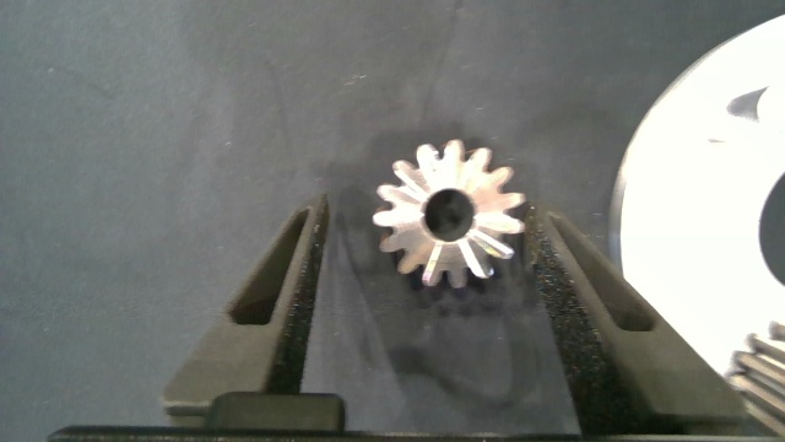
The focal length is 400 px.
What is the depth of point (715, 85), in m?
0.124
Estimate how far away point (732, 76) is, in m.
0.124
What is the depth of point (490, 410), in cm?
14.8
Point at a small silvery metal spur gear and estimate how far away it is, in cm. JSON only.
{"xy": [448, 219], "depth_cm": 12.5}
